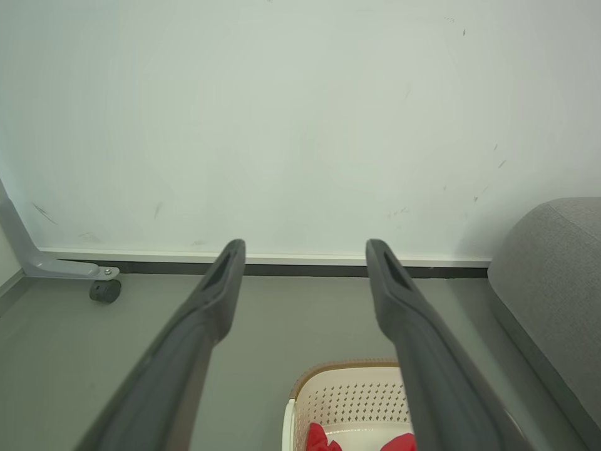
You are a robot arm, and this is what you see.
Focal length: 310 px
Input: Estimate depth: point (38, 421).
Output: approx. 0.469 metres
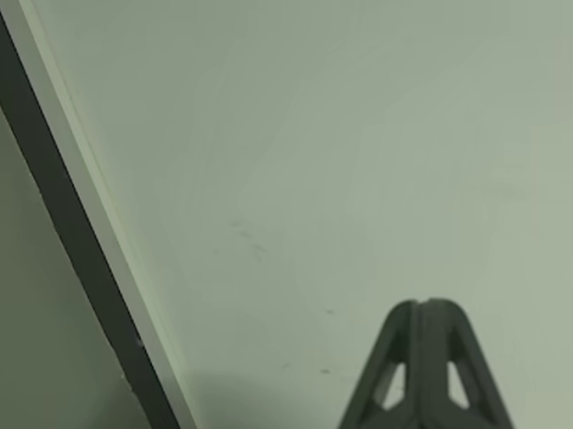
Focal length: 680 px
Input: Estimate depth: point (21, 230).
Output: approx. 0.767 metres
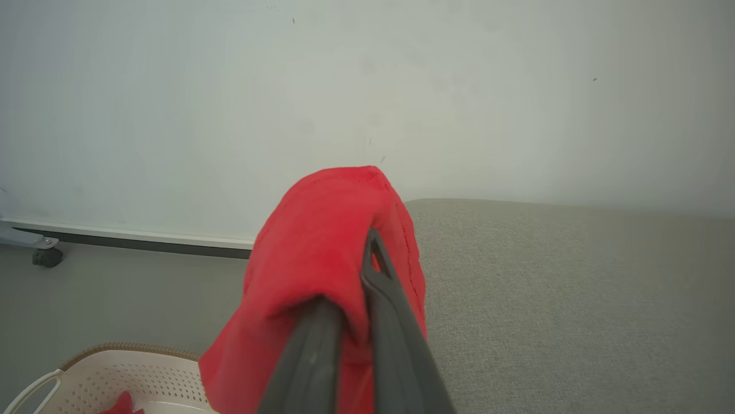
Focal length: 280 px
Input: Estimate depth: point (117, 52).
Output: approx. 0.509 metres
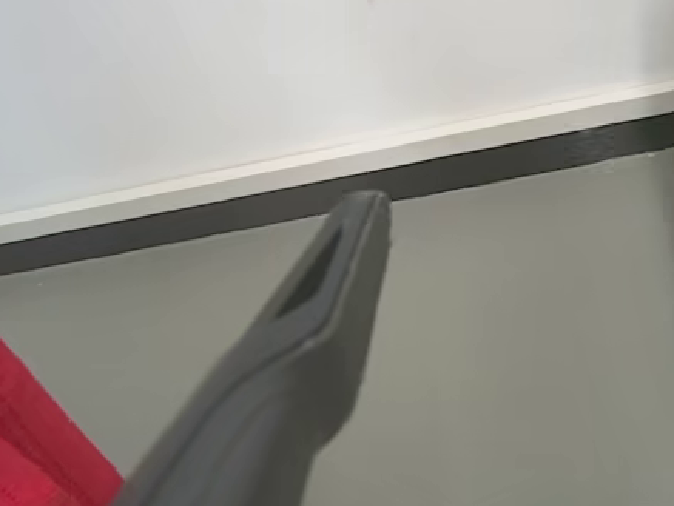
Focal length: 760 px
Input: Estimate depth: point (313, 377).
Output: approx. 0.090 metres
